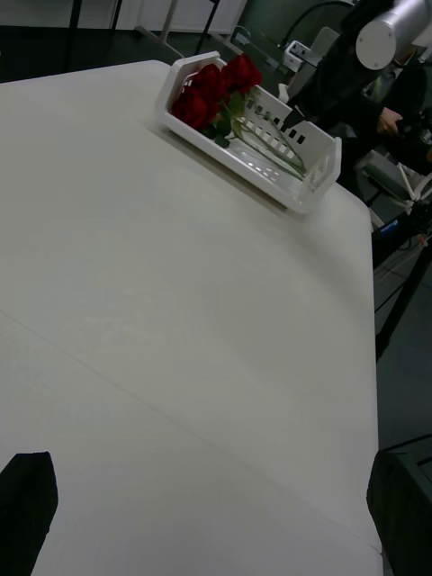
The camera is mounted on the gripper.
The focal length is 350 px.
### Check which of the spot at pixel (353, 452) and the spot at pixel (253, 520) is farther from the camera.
The spot at pixel (353, 452).

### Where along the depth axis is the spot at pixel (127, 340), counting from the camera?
I'd estimate 14.3 inches.

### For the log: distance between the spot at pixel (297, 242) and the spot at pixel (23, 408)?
Close to 20.7 inches.

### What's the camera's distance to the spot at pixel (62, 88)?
Roughly 24.6 inches from the viewpoint.

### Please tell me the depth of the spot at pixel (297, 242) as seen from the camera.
Roughly 26.1 inches.

